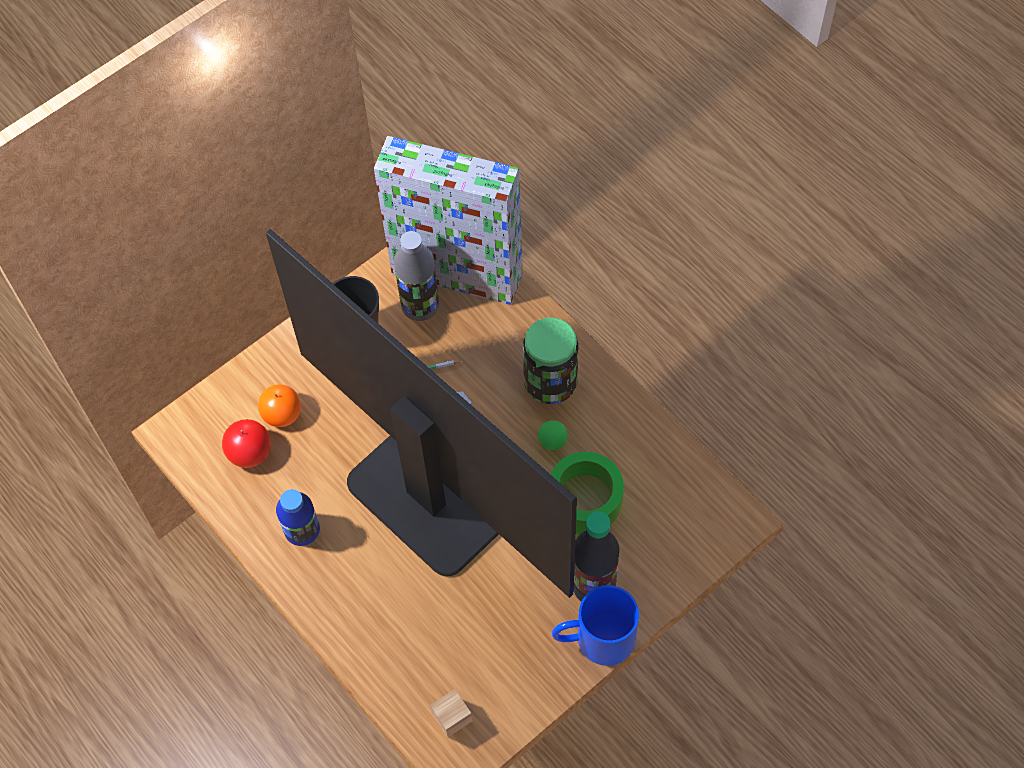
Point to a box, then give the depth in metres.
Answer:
(454, 215), 2.295 metres

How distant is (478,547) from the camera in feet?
7.505

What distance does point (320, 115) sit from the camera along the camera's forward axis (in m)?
2.586

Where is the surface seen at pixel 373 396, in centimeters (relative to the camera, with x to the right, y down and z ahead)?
(-18.7, 1.7, 221.3)

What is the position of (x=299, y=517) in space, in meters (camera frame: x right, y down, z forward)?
(-0.290, 0.182, 2.233)

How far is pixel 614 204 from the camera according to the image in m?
3.573

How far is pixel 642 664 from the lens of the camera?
310.2cm

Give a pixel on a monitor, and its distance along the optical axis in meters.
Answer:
(437, 440), 2.127 meters

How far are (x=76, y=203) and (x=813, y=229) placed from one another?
1755mm

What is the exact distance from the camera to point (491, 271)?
2.402 meters

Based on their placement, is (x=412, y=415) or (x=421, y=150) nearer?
(x=412, y=415)

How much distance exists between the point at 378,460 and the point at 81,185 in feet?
1.872

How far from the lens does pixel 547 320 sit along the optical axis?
2310 mm

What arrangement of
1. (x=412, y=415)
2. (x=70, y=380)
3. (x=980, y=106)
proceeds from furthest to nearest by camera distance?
(x=980, y=106), (x=70, y=380), (x=412, y=415)

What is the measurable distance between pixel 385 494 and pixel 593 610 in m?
0.342

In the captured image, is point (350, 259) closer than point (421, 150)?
No

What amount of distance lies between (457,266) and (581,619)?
1.909 feet

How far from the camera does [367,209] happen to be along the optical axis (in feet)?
9.485

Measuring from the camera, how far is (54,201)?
2287 mm
